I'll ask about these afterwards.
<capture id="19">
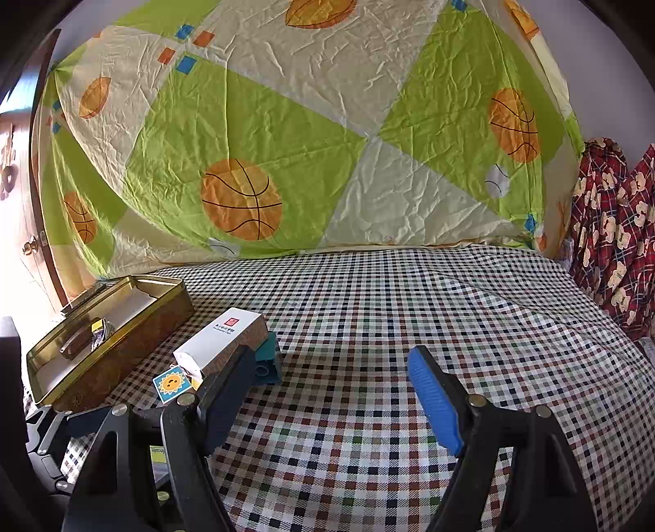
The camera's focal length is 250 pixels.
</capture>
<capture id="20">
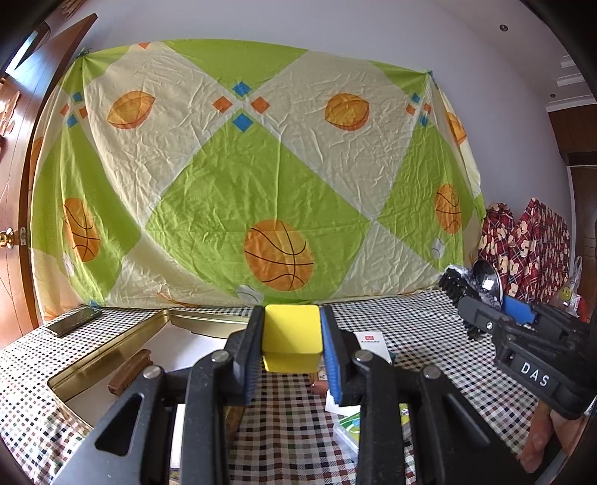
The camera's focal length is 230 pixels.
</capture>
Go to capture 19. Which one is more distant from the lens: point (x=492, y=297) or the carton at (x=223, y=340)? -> point (x=492, y=297)
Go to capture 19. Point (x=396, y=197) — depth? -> 40.8 centimetres
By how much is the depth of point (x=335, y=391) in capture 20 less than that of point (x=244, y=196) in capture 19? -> 33.8 centimetres
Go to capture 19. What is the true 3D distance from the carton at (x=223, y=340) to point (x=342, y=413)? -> 10.9 centimetres
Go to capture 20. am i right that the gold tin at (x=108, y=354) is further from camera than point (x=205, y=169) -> no
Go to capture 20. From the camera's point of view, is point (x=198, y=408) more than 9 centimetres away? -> no
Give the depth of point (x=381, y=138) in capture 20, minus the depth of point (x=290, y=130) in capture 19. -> 16.9 centimetres
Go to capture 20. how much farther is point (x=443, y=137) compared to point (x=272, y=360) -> 47.2 centimetres
